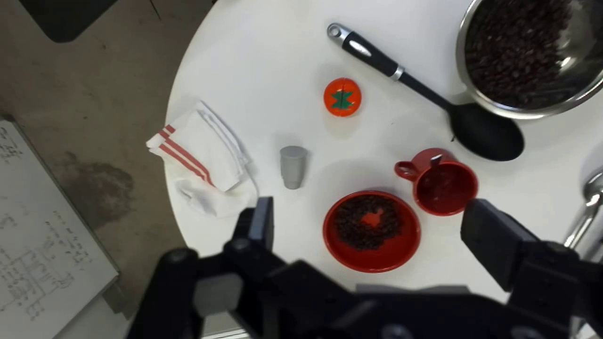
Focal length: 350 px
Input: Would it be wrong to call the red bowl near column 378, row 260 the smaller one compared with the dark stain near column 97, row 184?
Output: no
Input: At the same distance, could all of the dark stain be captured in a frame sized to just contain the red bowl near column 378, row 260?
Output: no
